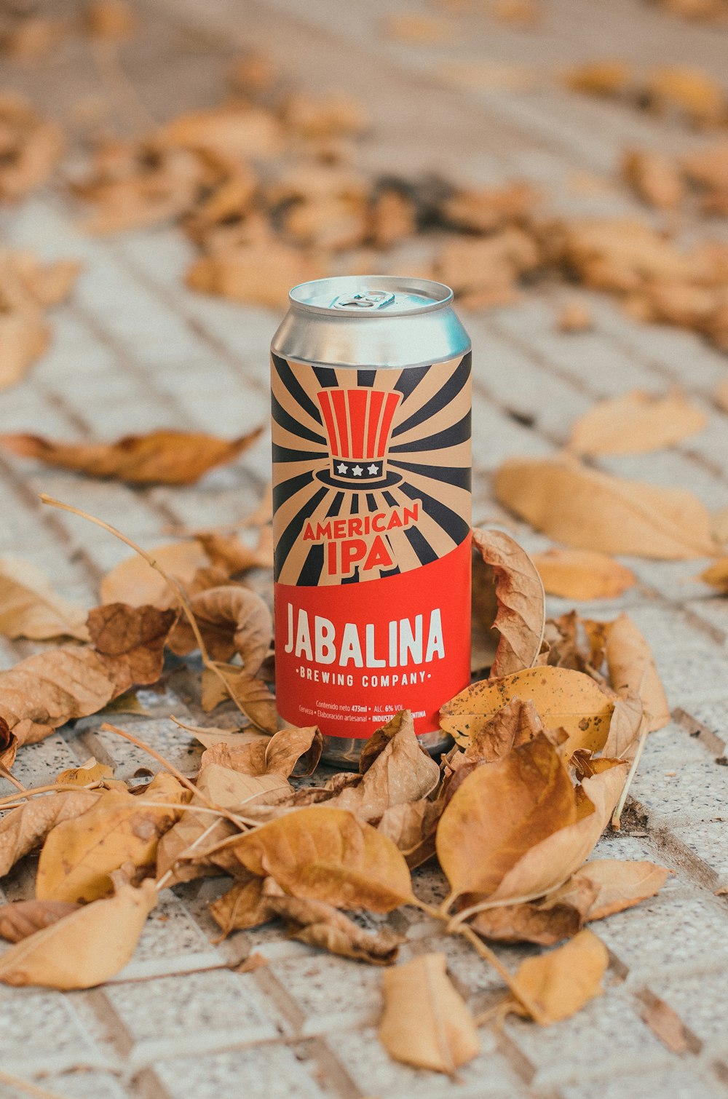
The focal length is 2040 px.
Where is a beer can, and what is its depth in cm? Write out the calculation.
Position in the image: (370, 506)
Edges: (353, 764), (370, 276)
Size in pixels = sqrt((370 - 353)^2 + (764 - 276)^2) = 488 px
Physical size: about 15.4 cm
Distance from the camera = focal length * physical size / size in pixels = 2040 * 15.4 / 488 = 64.4 cm
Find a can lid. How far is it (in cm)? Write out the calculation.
Position in the image: (370, 295)
Edges: (290, 295), (452, 295)
Size in pixels = 452 - 290 = 162 px
Physical size: about 5.2 cm
Distance from the camera = focal length * physical size / size in pixels = 2040 * 5.2 / 162 = 65.5 cm
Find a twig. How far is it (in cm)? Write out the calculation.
Position in the image: (156, 567)
Edges: (44, 493), (226, 691)
Size in pixels = sqrt((226 - 44)^2 + (691 - 493)^2) = 269 px
Physical size: about 9.3 cm
Distance from the camera = focal length * physical size / size in pixels = 2040 * 9.3 / 269 = 70.5 cm
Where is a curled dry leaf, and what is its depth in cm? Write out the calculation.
Position in the image: (605, 509)
Edges: (495, 480), (713, 542)
Size in pixels = sqrt((713 - 495)^2 + (542 - 480)^2) = 227 px
Physical size: about 9.3 cm
Distance from the camera = focal length * physical size / size in pixels = 2040 * 9.3 / 227 = 83.6 cm
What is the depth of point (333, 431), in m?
0.629
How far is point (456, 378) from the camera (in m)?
0.636
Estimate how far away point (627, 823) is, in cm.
65.0
